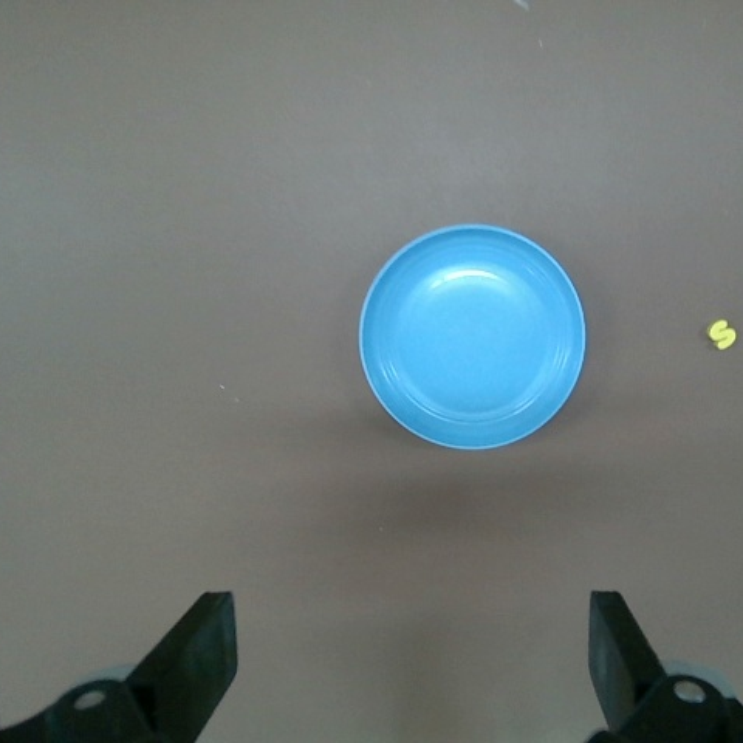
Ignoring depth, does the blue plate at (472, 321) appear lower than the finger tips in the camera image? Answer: no
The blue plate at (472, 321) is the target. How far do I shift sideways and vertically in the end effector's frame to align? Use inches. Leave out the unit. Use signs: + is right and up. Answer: 1.1, 3.2
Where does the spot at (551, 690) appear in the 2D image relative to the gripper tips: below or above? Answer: below
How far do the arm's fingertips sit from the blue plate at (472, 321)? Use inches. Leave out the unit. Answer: 15.3
